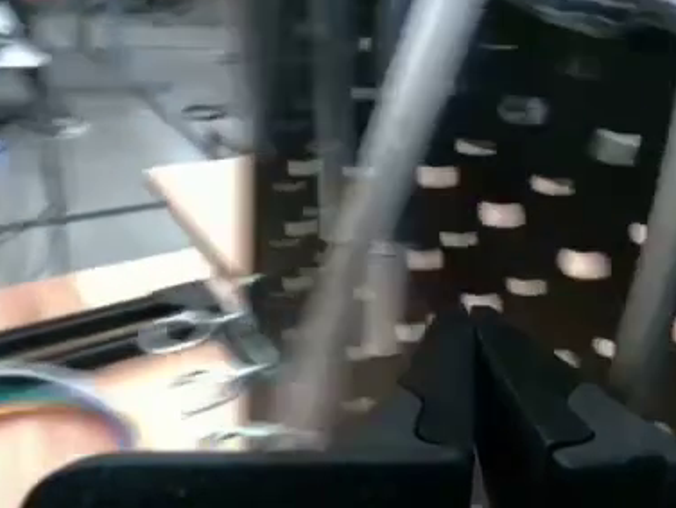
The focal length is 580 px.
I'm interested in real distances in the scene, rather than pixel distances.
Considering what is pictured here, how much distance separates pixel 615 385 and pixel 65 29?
4.930m

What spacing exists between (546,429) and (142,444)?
493 millimetres

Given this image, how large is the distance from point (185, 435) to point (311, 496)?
515mm

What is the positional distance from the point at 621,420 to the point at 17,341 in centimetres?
62.2

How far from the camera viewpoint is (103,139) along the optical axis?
129.42 inches

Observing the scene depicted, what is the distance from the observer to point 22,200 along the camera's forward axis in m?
2.417

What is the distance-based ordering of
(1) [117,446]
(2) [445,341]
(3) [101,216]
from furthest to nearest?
(3) [101,216]
(1) [117,446]
(2) [445,341]

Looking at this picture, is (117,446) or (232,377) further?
(232,377)

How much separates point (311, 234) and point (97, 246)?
223.0 centimetres

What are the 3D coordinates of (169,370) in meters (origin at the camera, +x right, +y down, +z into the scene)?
(-0.158, 0.111, 0.585)

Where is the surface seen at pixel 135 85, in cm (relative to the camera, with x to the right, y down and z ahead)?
(-133.3, -113.1, 403.1)

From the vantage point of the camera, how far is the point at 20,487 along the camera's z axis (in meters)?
0.468

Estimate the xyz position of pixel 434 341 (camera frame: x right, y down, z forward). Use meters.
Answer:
(0.015, 0.013, 0.086)

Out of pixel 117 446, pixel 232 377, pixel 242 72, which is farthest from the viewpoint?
pixel 232 377

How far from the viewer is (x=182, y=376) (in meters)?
0.578

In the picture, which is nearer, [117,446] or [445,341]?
[445,341]

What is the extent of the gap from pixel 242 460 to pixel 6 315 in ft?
2.264

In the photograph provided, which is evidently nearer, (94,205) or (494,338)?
(494,338)

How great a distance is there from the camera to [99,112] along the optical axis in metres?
3.660

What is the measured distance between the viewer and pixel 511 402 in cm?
7.1

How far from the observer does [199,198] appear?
3.248ft

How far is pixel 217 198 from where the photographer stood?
0.995 m

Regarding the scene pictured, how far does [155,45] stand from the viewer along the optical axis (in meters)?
4.578
